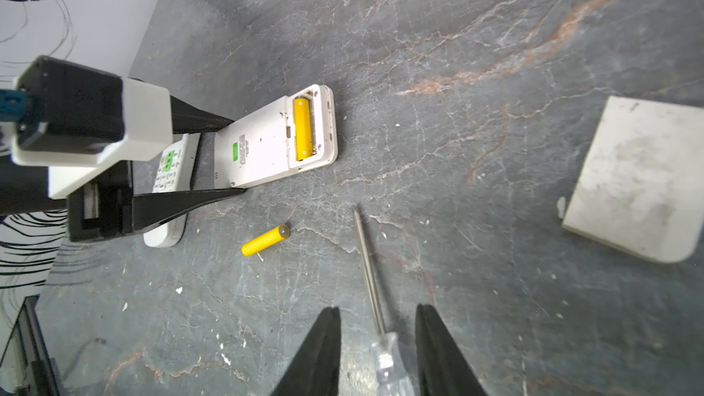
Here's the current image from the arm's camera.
Q: Counting everything to the gripper's left as seen by the camera, is the yellow battery @ 268,239 one of the things counted?
Options: no | yes
A: yes
Q: If you rotated the image a full 360 degrees, which side of the screwdriver @ 394,382 would the yellow battery @ 268,239 be on, right or left?
Options: left | right
A: left
Q: If the screen darkens row by row starting at the bottom, which of the yellow battery @ 268,239 or the screwdriver @ 394,382 goes dark first?
Options: the screwdriver | the yellow battery
A: the screwdriver
Q: If the photo is revealed on screen with an upward wipe, which of the screwdriver @ 394,382 or the yellow battery @ 268,239 shows up first?
Options: the screwdriver | the yellow battery
A: the screwdriver
